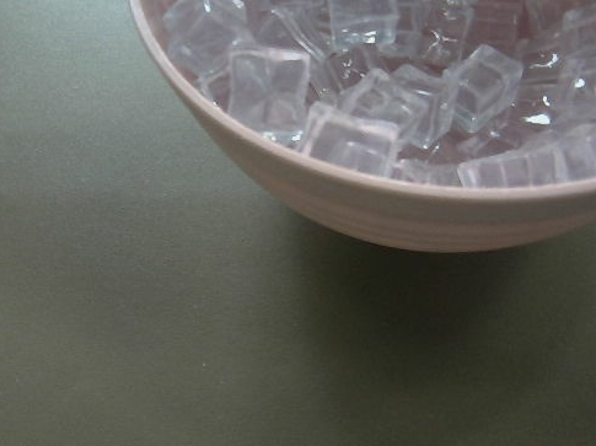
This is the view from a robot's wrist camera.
- Can you measure the surface at [193, 168] to the surface at [173, 253]?
- 4.1 cm.
- Can you measure the surface at [242, 375] to the surface at [474, 358]?
- 8.3 cm.
- Can you measure the surface at [98, 277] to the surface at [31, 121]?
- 9.5 cm.
- Of the two, the surface at [193, 168] and the surface at [474, 358], which one is farther back?
- The surface at [193, 168].
